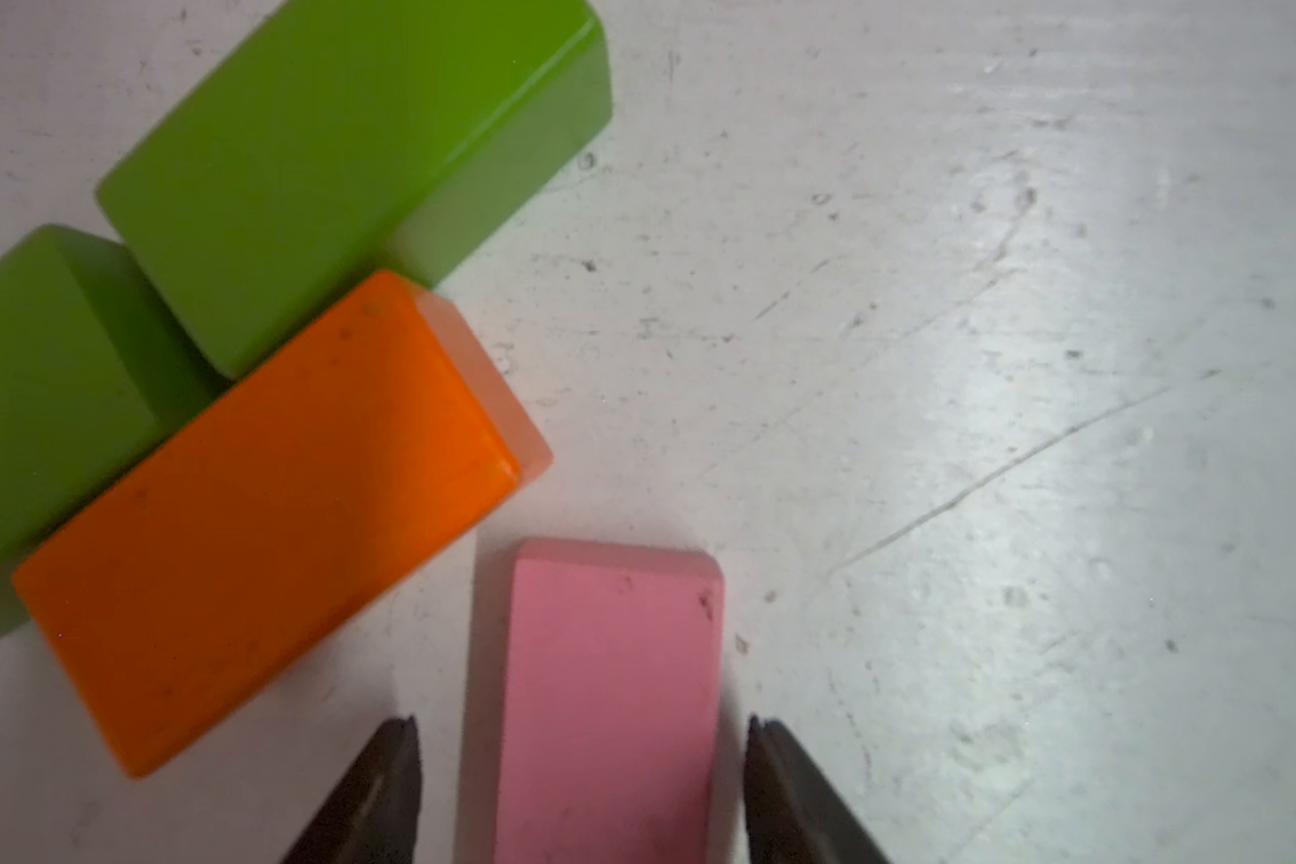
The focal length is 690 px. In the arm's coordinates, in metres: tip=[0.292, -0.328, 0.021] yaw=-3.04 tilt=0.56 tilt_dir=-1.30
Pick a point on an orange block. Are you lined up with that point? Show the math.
Orange block: pixel (269, 511)
Where the gripper would land: (576, 760)
Offset right in the picture: about -0.034 m
Offset up in the picture: about 0.035 m
Picture right, in the arm's axes = (cos(yaw), sin(yaw)) = (cos(-3.04), sin(-3.04)) = (-0.995, -0.101)
Picture up, in the arm's axes = (-sin(yaw), cos(yaw)) = (0.101, -0.995)
Move = offset right * picture right + offset up * picture up = -0.034 * (-0.995, -0.101) + 0.035 * (0.101, -0.995) = (0.037, -0.031) m
Goal = tip + move = (0.292, -0.328) + (0.037, -0.031) = (0.329, -0.359) m
Distance to move = sqrt(0.037^2 + (-0.031)^2) = 0.048 m
Lined up (within 0.02 m)? 0.048 >= 0.02, so no
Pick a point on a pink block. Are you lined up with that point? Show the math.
Pink block: pixel (609, 649)
Where the gripper would land: (576, 760)
Offset right in the picture: about 0.006 m
Offset up in the picture: about 0.016 m
Picture right, in the arm's axes = (cos(yaw), sin(yaw)) = (cos(-3.04), sin(-3.04)) = (-0.995, -0.101)
Picture up, in the arm's axes = (-sin(yaw), cos(yaw)) = (0.101, -0.995)
Move = offset right * picture right + offset up * picture up = 0.006 * (-0.995, -0.101) + 0.016 * (0.101, -0.995) = (-0.004, -0.017) m
Goal = tip + move = (0.292, -0.328) + (-0.004, -0.017) = (0.288, -0.345) m
Distance to move = sqrt((-0.004)^2 + (-0.017)^2) = 0.017 m
Lined up (within 0.02 m)? 0.017 < 0.02, so yes
